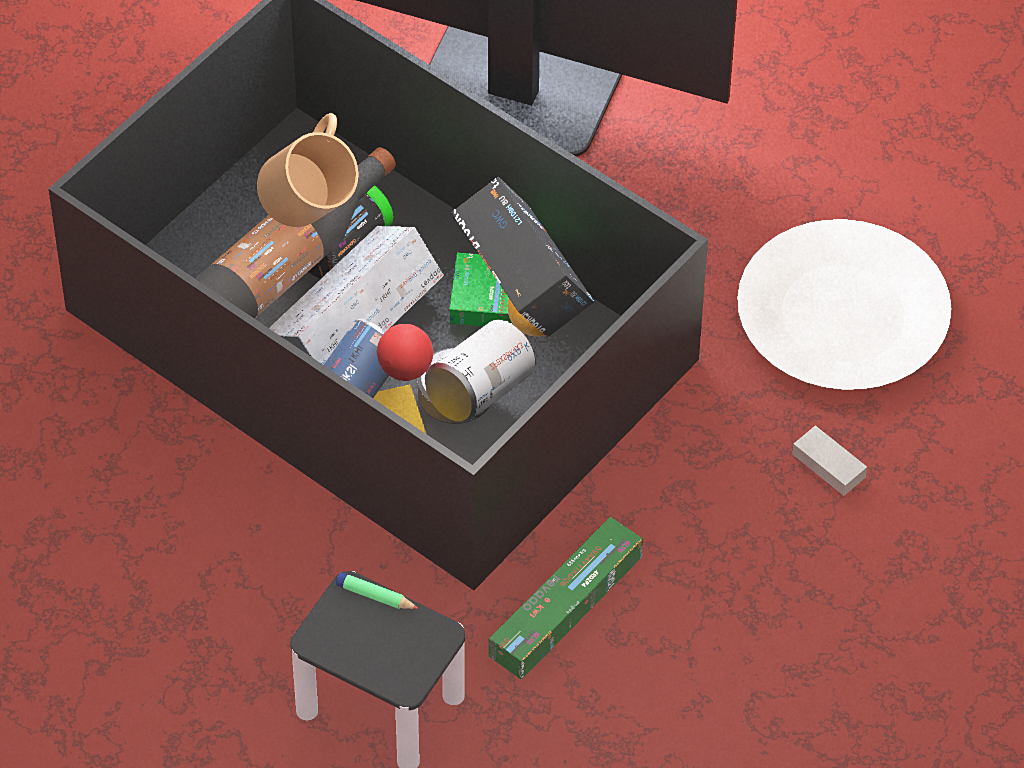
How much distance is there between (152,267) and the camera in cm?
421.5

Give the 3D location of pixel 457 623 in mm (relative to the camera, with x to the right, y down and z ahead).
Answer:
(-56, 248, 4037)

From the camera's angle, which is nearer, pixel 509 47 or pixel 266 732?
pixel 266 732

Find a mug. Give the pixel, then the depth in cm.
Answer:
(308, 177), 432.1 cm

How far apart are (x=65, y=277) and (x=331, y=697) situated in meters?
0.60

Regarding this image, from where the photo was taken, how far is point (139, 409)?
4354 mm

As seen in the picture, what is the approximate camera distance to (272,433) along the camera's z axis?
4289 mm

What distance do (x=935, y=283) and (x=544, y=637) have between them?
26.10 inches

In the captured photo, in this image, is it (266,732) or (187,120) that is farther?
(187,120)

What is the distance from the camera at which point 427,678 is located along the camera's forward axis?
157.40 inches

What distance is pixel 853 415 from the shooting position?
14.288ft

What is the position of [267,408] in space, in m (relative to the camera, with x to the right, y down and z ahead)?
(-0.267, 0.027, 4.256)

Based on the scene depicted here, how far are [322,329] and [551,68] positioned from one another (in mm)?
523

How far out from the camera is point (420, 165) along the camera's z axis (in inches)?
177.42

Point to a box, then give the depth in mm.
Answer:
(361,290), 4339 mm

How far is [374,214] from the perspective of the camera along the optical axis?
14.544 feet

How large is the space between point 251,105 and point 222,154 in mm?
66

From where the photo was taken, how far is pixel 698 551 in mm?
4247
